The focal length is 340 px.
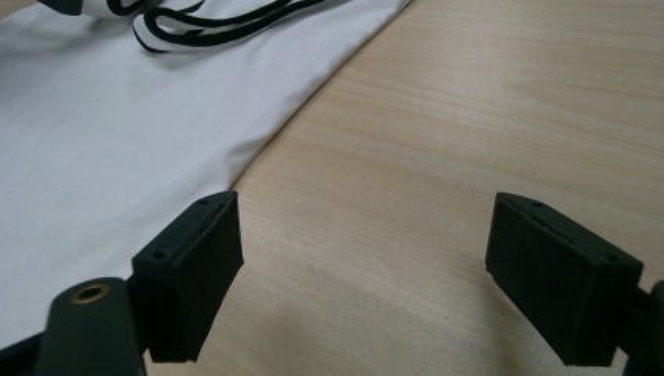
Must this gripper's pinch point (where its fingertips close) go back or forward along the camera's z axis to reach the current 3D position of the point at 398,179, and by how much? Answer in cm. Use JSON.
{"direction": "forward", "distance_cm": 2.5}

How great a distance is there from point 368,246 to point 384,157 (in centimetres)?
4.2

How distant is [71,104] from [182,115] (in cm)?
8.6

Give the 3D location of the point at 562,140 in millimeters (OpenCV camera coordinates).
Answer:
(93, -19, 136)

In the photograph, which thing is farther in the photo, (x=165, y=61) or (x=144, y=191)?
(x=165, y=61)

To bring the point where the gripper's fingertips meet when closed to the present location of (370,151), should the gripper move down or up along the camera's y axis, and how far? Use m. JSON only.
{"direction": "up", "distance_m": 0.022}

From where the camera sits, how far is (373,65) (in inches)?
7.27

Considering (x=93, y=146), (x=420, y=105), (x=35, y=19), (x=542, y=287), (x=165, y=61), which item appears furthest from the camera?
(x=35, y=19)

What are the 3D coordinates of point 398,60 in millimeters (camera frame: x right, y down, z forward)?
(36, -69, 184)

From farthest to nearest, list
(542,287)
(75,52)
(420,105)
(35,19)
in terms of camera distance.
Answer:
(35,19) → (75,52) → (420,105) → (542,287)

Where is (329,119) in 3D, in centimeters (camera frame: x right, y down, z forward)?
(-0.1, -3.3, 16.4)

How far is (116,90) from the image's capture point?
0.690 feet

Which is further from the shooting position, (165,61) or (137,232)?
(165,61)

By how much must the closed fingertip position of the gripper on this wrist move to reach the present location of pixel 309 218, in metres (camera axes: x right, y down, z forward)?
(-0.017, 0.005, 0.021)

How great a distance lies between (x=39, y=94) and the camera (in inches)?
8.80

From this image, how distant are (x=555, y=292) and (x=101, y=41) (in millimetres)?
316

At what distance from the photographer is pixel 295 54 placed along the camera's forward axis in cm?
20.0

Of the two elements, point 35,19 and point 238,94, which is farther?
point 35,19

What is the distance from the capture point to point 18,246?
146mm

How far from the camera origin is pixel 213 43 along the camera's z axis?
0.718 ft

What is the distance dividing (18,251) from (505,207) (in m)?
0.189

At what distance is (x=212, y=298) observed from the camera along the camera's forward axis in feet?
0.251

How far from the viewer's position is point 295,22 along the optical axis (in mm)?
221

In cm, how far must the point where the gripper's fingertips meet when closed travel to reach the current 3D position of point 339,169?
3.6

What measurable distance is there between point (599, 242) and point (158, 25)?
0.261m

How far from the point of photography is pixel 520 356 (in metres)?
0.095

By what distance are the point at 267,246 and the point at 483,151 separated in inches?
3.72
